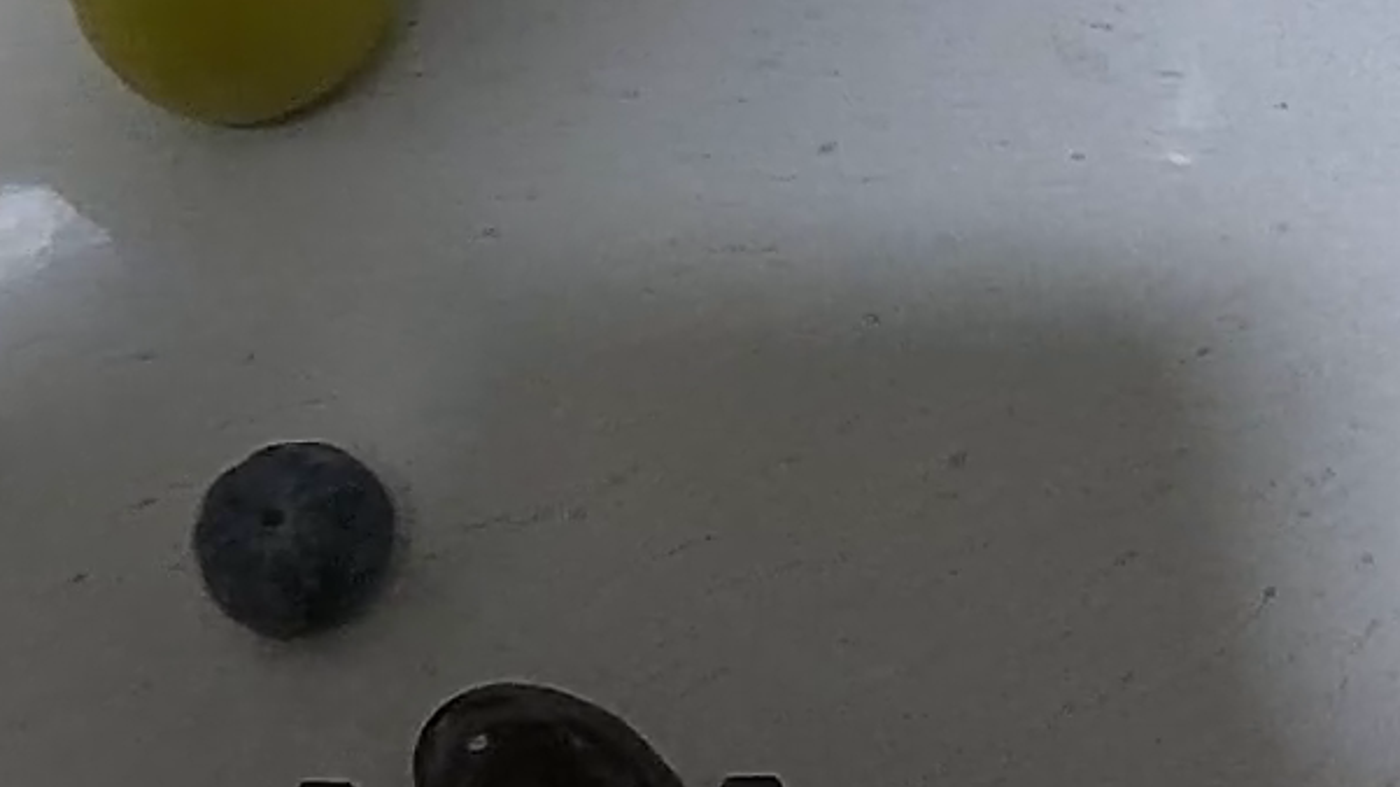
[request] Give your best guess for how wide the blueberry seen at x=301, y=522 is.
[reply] I'd put it at 0.023 metres.
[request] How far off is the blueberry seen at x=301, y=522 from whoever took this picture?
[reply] Looks like 0.154 metres.
